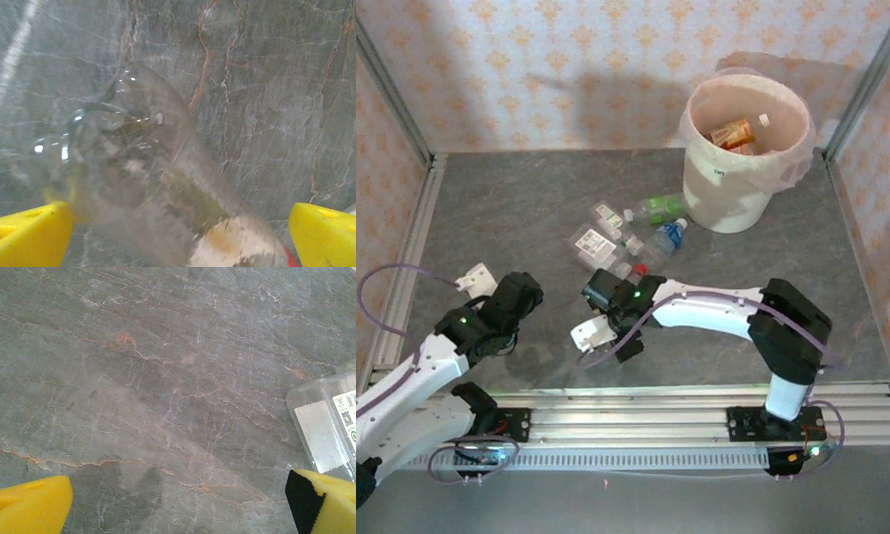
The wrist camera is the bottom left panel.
Q1. How far does the labelled bottle seen at (x=328, y=428) sit to either side of the jaws? A rough figure will do.
A1. 7 inches right.

Q2. What forward advance puts the fingertips level with the labelled bottle seen at (x=328, y=428)? A rough figure will do.
A2. 5 inches.

